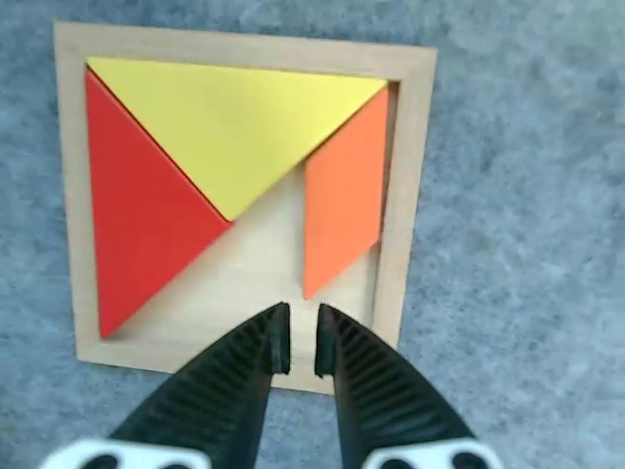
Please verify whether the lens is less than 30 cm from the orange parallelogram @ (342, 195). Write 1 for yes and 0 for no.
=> 1
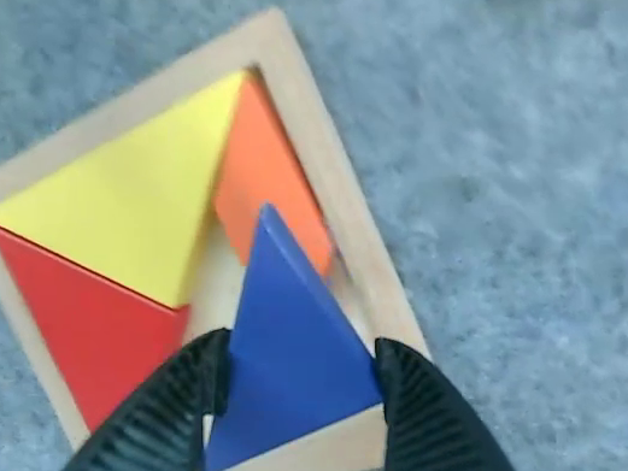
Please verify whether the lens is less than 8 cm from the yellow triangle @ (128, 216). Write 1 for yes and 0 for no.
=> 0
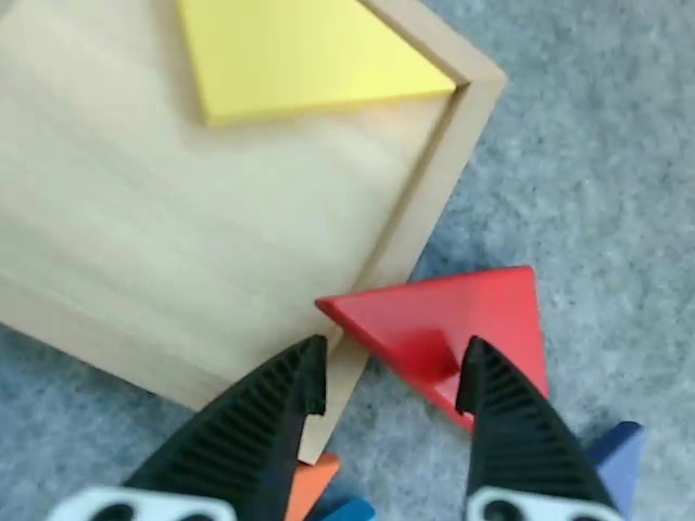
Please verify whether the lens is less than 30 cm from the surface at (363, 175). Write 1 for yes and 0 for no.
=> 1
